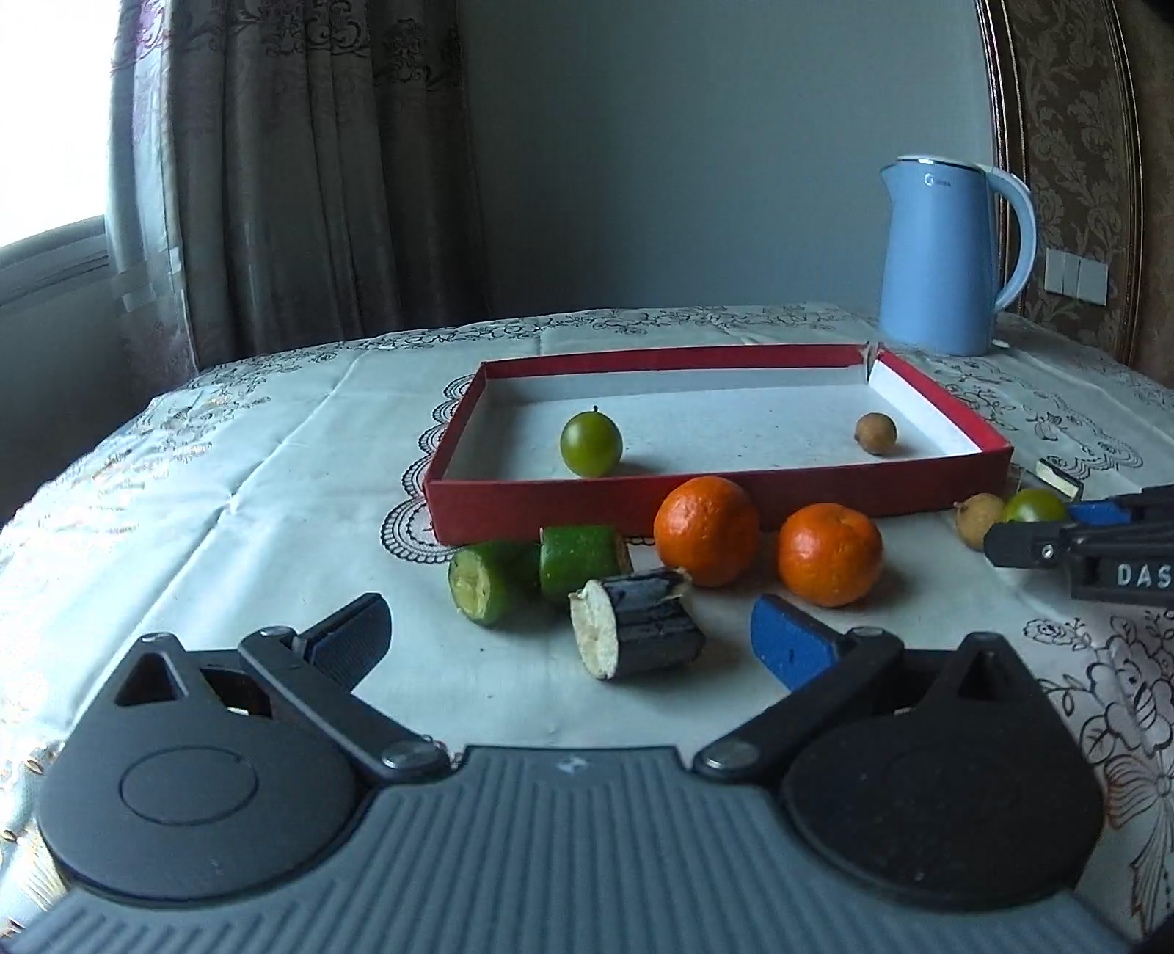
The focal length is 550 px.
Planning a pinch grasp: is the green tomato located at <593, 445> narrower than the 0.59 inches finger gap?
no

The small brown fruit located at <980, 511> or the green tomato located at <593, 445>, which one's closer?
The small brown fruit, I think.

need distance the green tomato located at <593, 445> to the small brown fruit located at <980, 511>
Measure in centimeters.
roughly 20.1 centimeters

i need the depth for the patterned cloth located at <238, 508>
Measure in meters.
Maybe 0.294 meters.

